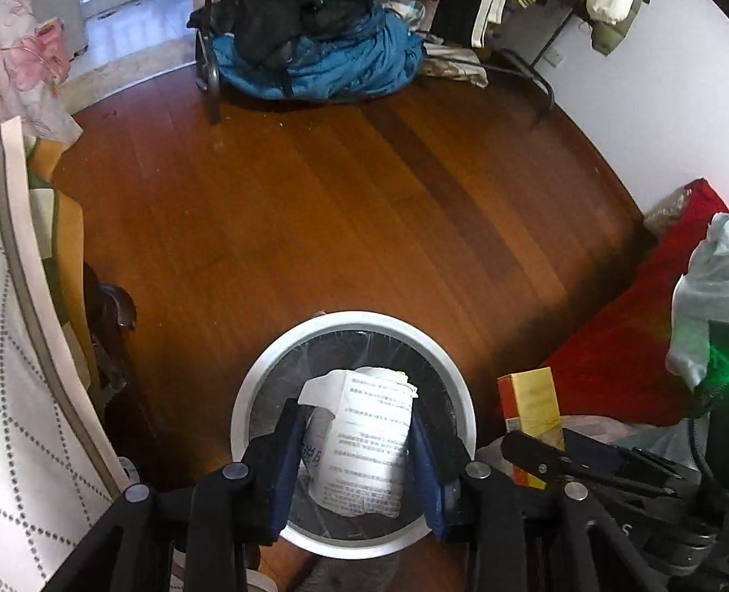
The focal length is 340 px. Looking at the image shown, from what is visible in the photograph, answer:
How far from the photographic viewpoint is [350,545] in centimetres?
25.4

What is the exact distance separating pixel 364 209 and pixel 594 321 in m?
0.585

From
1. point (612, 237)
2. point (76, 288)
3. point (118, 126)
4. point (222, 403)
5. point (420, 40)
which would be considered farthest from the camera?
point (612, 237)

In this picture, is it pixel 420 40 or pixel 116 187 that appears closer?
pixel 116 187

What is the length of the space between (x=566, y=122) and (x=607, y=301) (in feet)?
3.210

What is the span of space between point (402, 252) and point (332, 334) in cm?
41.6

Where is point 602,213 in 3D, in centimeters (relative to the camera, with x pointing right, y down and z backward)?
(96.7, -35.0, -108.0)

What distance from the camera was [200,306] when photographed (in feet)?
1.834

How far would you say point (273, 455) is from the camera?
0.079 metres

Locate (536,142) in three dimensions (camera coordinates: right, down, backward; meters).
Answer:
(0.680, -0.616, -1.101)

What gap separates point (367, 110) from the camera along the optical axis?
87.2 cm

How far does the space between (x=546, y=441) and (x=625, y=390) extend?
0.281 meters

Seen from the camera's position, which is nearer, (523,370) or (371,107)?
(523,370)

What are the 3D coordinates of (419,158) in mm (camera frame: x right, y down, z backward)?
(149, -374, -847)

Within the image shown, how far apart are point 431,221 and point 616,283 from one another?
2.537 ft

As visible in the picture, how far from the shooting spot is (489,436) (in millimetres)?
616

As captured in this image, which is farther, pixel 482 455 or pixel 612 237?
pixel 612 237

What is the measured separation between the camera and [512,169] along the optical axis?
96.5 cm

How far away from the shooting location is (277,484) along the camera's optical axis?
0.070 m

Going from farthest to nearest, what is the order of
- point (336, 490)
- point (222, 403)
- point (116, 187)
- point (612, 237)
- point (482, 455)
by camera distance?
1. point (612, 237)
2. point (116, 187)
3. point (222, 403)
4. point (482, 455)
5. point (336, 490)

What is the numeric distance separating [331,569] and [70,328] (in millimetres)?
494

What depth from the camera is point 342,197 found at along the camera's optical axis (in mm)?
727

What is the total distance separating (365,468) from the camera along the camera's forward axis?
0.092 metres
